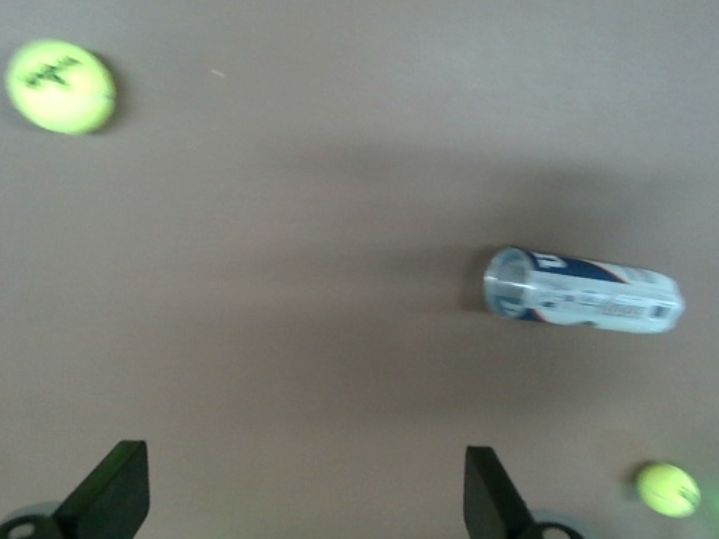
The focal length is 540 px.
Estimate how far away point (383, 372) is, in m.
0.610
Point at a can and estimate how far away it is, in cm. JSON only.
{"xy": [536, 286], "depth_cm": 53.7}
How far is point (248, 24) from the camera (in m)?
0.465
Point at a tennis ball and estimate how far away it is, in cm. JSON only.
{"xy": [63, 89], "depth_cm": 39.4}
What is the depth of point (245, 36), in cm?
46.8
